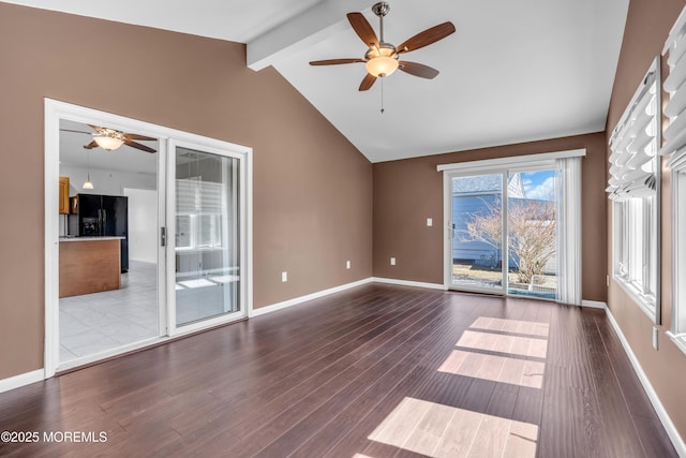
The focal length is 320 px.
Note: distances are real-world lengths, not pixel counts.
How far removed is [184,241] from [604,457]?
11.5 ft

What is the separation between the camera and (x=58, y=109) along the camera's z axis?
2.38m

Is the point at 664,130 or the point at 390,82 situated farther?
the point at 390,82

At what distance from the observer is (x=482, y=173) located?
5.07 metres

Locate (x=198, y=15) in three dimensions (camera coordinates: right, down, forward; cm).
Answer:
(-129, -191, 286)

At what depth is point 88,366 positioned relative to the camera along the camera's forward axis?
2473 mm

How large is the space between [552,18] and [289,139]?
3070 mm

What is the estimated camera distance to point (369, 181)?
20.2 ft

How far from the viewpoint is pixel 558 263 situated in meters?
4.42

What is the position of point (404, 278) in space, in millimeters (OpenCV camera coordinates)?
(1129, 903, 5848)

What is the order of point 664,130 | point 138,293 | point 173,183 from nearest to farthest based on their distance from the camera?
point 664,130
point 173,183
point 138,293

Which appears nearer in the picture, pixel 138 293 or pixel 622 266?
pixel 622 266

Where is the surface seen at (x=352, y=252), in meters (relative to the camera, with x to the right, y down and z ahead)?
(0.16, 0.42, 5.67)

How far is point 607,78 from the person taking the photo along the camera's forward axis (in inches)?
133

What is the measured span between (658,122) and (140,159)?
8522 millimetres

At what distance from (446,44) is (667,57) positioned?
1.84m

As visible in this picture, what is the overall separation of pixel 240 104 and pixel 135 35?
1133mm

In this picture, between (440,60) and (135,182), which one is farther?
(135,182)

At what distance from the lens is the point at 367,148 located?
5.74m

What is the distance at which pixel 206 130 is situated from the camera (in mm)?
3355

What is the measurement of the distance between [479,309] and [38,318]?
439 centimetres

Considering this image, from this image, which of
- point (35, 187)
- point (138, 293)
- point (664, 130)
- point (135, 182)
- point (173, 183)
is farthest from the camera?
point (135, 182)

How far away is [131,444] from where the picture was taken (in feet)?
5.24
